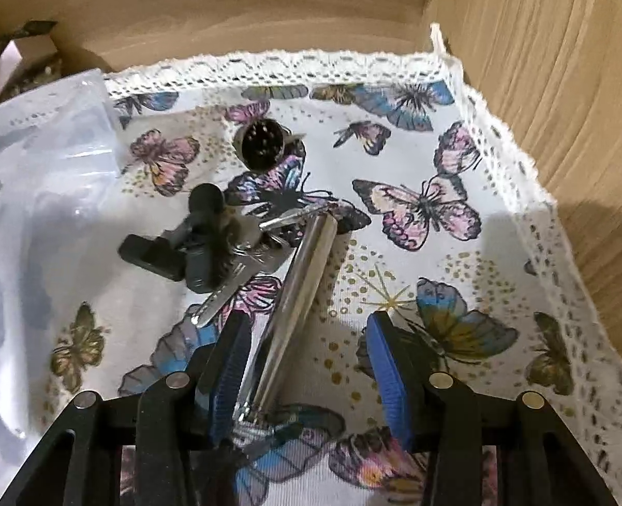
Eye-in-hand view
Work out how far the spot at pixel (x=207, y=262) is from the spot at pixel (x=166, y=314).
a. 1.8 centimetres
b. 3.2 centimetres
b. 3.2 centimetres
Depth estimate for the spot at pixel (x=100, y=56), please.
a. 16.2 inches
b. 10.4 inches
b. 10.4 inches
